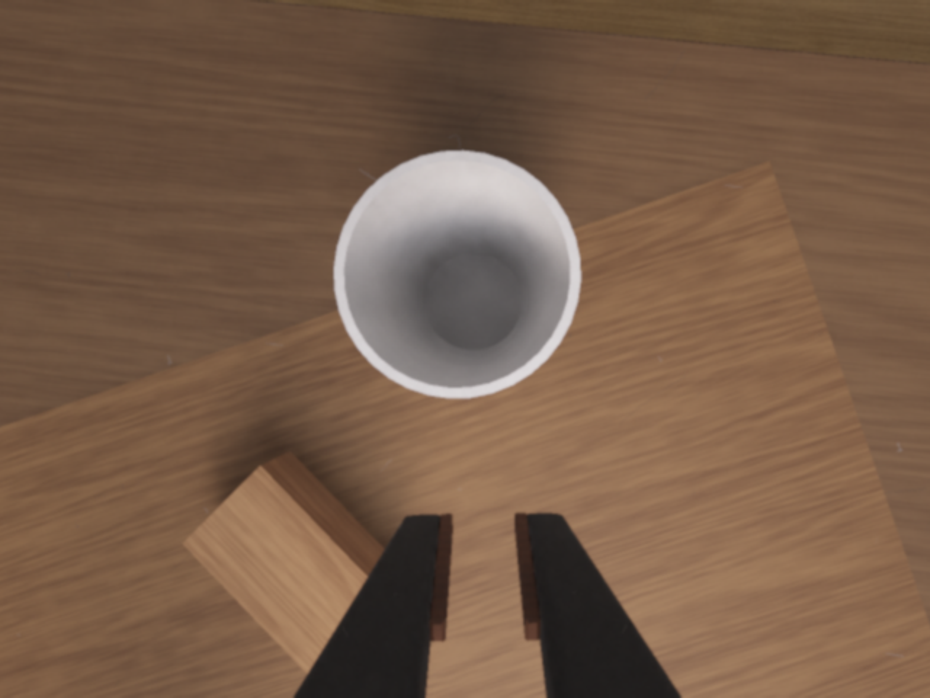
To point the jaws dead-on at the cup, how much should they move horizontally and vertically in the gripper's frame in mm?
12 millimetres to the left and 8 millimetres up
Distance from the jaw tips to the cup along the approach axis?
(1) 185 millimetres (2) 91 millimetres
1
Before grasping the block, what lateral and vertical alignment move is needed?
(1) 84 millimetres to the left and 103 millimetres up (2) 84 millimetres to the left and 103 millimetres down (3) 84 millimetres to the right and 103 millimetres up (4) 84 millimetres to the right and 103 millimetres down
2
Moving forward 200 millimetres along where it's aimed, does the hand stay short of the block?
(1) Yes (2) No
2
wrist camera: gripper needs up or down to point at pixel (15, 130)?
(1) up (2) down
1
